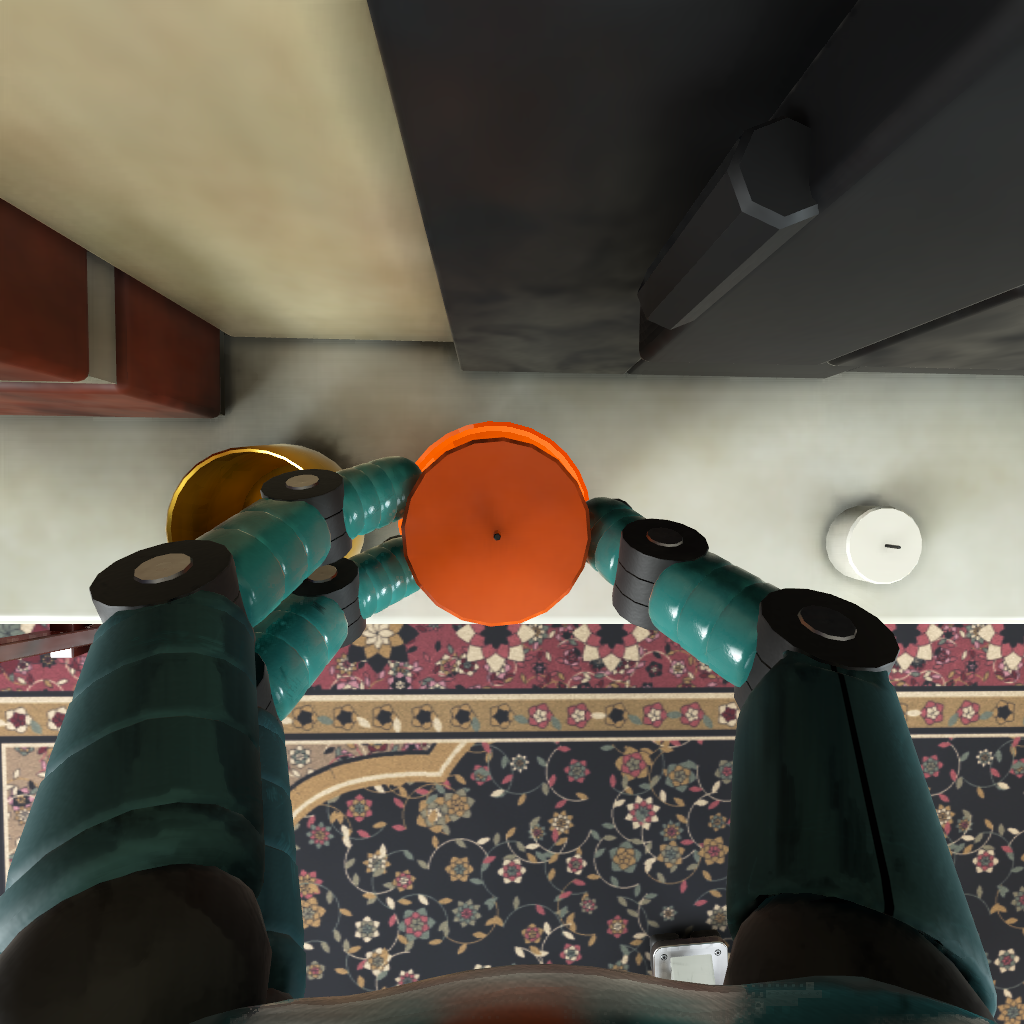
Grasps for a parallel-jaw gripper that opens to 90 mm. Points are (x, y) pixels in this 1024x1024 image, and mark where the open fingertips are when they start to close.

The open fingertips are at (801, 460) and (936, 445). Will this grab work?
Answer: No

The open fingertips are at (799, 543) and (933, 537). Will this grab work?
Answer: Yes

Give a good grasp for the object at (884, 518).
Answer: [[857, 601], [876, 484]]

